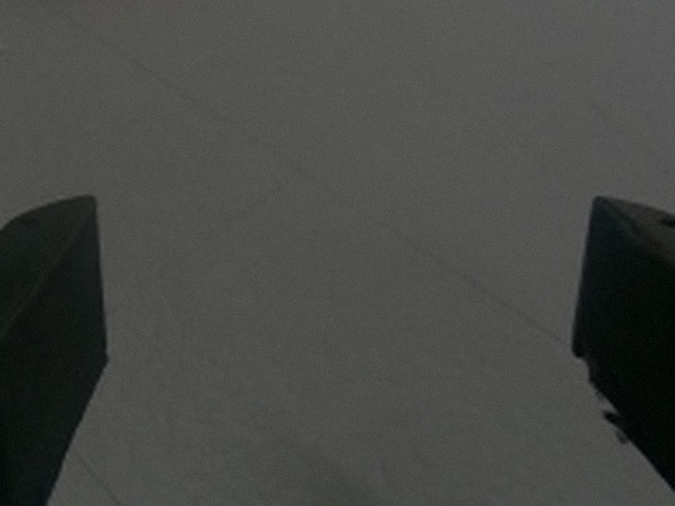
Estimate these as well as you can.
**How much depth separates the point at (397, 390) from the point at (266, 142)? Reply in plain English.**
Compared with the point at (397, 390), the point at (266, 142) is farther from the lens by 4.6 centimeters.

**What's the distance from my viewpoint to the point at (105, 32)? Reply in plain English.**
The range from the camera to the point at (105, 32) is 23.7 centimeters.

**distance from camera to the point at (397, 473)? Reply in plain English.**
The estimated depth of the point at (397, 473) from the camera is 15.0 centimeters.

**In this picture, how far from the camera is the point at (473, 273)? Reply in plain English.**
In camera coordinates, the point at (473, 273) has a depth of 18.5 centimeters.

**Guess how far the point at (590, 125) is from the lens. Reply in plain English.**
The point at (590, 125) lies at roughly 22.7 centimeters from the camera.

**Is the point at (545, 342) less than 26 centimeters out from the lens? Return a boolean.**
True

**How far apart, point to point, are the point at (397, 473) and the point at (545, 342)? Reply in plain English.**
The vector from the point at (397, 473) to the point at (545, 342) has a length of 4.8 centimeters.

